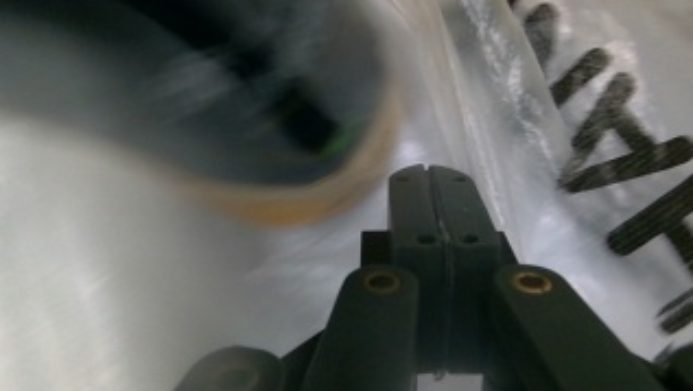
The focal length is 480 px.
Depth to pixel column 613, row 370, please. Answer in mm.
51
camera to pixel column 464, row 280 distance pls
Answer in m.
0.076
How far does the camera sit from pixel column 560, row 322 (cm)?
5.9
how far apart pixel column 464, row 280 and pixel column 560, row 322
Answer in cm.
1.9
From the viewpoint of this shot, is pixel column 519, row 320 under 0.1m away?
Yes.
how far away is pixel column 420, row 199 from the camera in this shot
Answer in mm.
94
